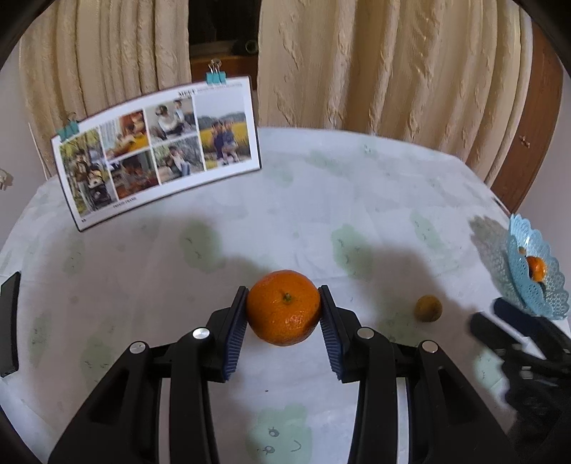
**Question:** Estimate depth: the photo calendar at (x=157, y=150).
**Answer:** 23.2 cm

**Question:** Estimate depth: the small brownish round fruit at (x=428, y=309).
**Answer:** 15.6 cm

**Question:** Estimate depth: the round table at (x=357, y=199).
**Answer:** 28.2 cm

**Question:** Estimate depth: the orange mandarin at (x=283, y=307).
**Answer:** 9.9 cm

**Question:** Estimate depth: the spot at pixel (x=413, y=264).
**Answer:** 21.3 cm

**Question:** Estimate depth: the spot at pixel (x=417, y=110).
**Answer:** 51.1 cm

